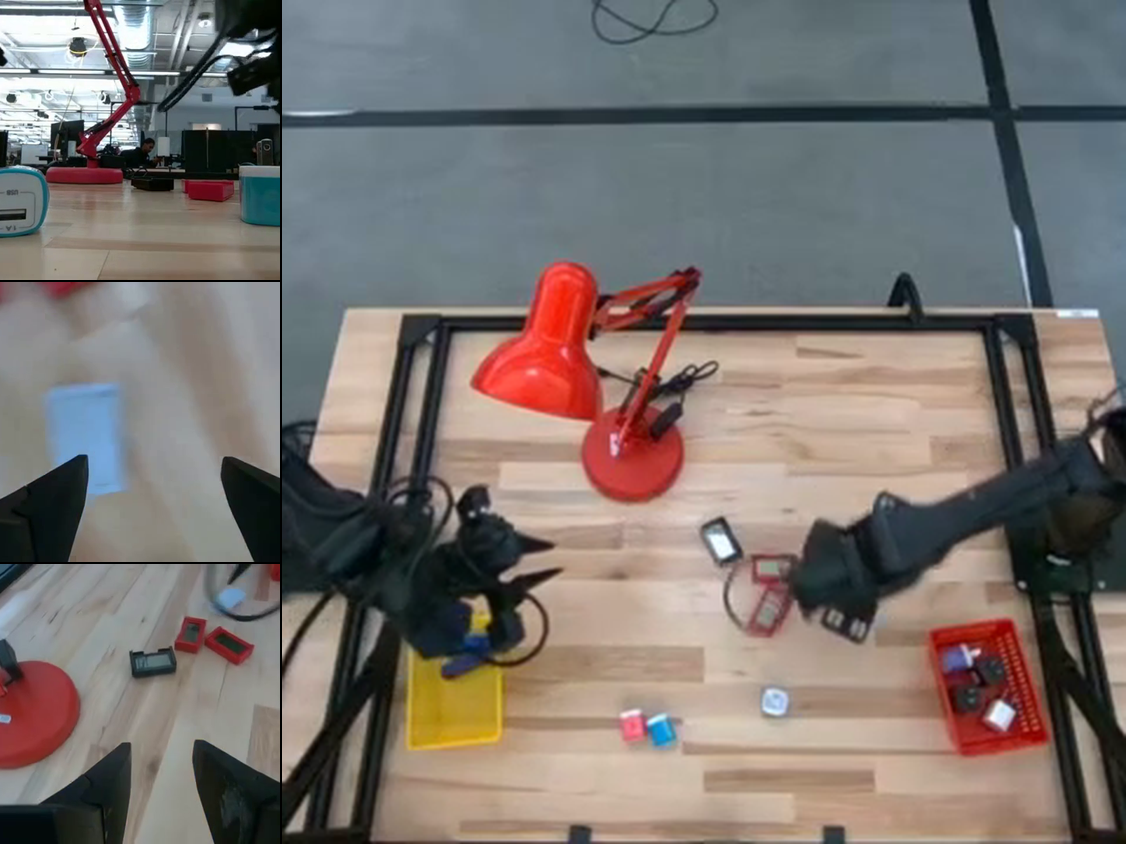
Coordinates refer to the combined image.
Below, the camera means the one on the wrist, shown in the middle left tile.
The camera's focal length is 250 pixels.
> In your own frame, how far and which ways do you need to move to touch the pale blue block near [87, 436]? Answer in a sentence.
It's 3.4 centimeters to the left, 0.4 centimeters up and 2.4 centimeters forward.
